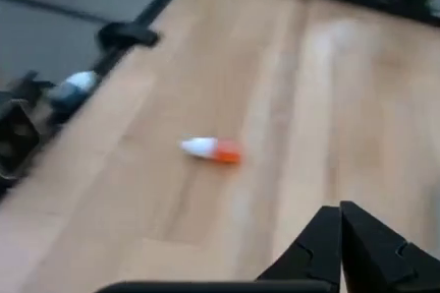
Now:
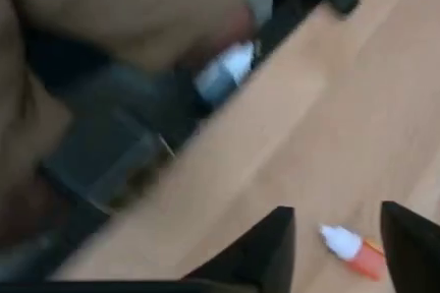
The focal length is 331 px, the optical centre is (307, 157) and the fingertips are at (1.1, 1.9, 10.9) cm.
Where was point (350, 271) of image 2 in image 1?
[217, 164]
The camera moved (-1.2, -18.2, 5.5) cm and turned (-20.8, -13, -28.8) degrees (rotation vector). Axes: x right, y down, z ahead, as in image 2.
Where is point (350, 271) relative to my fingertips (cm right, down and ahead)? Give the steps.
Same point in image 1: (217, 164)
Lens distortion: small
Without the rotation = (217, 164) rotated by (20.8, 13, 28.8) degrees = (327, 17)
Disparity in y = 17 - 271 = -254 px
Pixels from centre = 17 - 157 = -140 px
Depth = (focal length * move down - pixels from centre * move ahead) / disparity = (331 * (-18.2) - (-140) * 5.5) / (-254) = (-6024.2 - (-770)) / (-254) = -5254.2 / (-254) = 20.7 cm
Right of the camera = (x - centre x) * depth / focal length = (350 - 307) * 20.7 / 331 = 2.7 cm
Down from the camera = (y - centre y) * depth / focal length = (271 - 157) * 20.7 / 331 = 7.1 cm
From the fingertips = (right, down, depth) - fingertips = (2.7, 7.1, 20.7) - (1.1, 1.9, 10.9) = (1.6, 5.2, 9.8) cm
Would closing now pinch that exact spot? no
